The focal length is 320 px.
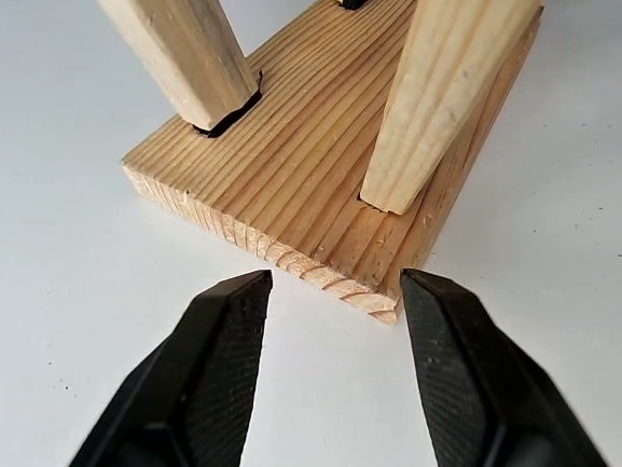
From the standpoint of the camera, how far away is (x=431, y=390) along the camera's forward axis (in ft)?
0.237

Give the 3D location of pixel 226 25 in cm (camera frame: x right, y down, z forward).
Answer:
(-3.5, -8.6, 14.6)

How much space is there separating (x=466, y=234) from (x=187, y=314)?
0.399 ft

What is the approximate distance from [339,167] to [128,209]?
0.343 feet

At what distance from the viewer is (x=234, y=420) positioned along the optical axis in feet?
0.226

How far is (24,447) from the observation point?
10.8cm

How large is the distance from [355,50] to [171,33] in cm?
10.6

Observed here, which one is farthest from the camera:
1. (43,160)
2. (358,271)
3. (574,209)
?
(43,160)

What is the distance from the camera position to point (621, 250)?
133 millimetres

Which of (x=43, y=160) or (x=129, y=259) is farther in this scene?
(x=43, y=160)

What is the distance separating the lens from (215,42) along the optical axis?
5.62 inches

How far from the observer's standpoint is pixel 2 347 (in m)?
0.129

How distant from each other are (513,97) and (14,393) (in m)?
0.278

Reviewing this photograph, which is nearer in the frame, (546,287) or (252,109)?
(546,287)

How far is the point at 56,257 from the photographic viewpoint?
152 millimetres

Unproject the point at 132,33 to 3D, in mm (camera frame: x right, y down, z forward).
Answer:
(-64, -71, 126)

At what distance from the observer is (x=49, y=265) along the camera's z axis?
0.150 m

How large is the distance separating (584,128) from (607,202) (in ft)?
0.172

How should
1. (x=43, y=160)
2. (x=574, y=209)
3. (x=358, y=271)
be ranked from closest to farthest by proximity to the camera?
(x=358, y=271) → (x=574, y=209) → (x=43, y=160)

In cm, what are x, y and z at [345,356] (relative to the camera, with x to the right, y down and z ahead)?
(1.3, 4.5, 11.7)

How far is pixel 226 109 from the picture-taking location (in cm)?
15.9

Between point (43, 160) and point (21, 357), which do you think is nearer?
point (21, 357)

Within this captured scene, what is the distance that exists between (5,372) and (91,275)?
0.045 m
